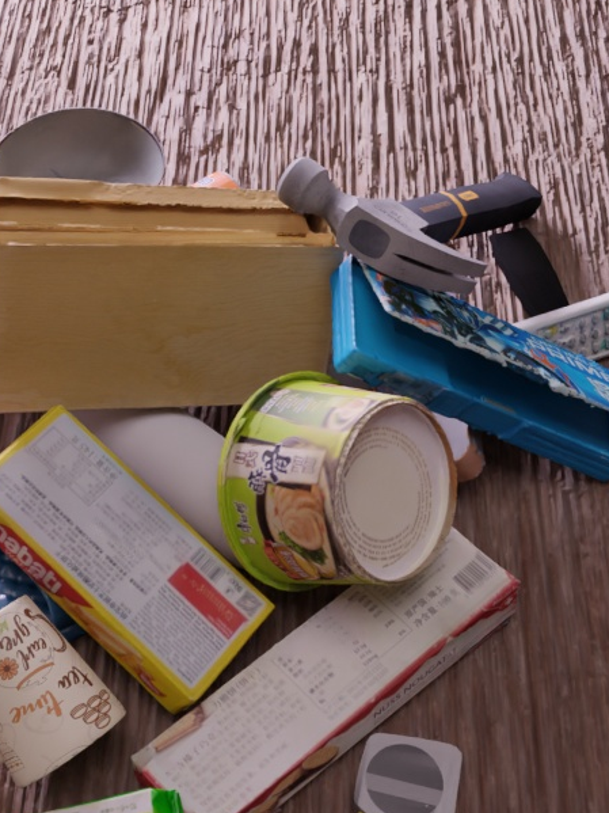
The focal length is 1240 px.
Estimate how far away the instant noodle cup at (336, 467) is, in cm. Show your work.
Opposite edges: (216, 481), (456, 481)
Actual size ≈ 15.4 cm
Apparent size = 456 − 216 = 240 px
Distance from the camera = focal length × actual size ÷ apparent size = 1240 × 15.4 ÷ 240 = 79.6 cm
